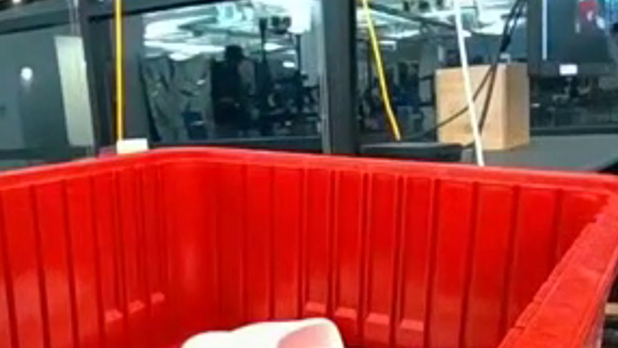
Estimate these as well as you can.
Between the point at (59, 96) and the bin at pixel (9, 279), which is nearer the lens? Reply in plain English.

That's the bin at pixel (9, 279).

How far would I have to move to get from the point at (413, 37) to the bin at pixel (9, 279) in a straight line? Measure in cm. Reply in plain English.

I get 355 cm.

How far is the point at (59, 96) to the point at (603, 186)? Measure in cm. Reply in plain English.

About 530 cm apart.

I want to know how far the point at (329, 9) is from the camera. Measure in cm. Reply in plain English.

The point at (329, 9) sits about 133 cm away.

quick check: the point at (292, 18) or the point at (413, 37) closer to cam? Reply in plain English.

Going with the point at (413, 37).

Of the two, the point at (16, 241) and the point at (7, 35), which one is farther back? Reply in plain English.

That's the point at (7, 35).

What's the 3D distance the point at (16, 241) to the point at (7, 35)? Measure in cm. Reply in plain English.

Somewhere around 546 cm.

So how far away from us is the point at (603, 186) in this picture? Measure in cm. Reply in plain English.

Around 54 cm.

